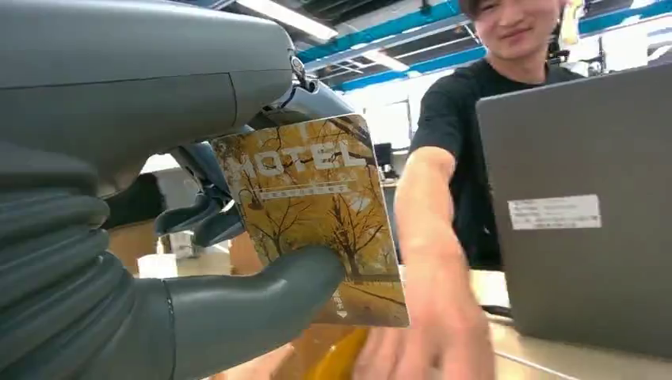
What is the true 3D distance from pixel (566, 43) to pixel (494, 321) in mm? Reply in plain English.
1667 millimetres
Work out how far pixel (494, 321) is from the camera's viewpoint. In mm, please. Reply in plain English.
About 373 millimetres.
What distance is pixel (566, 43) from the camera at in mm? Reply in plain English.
That's 1540 millimetres.
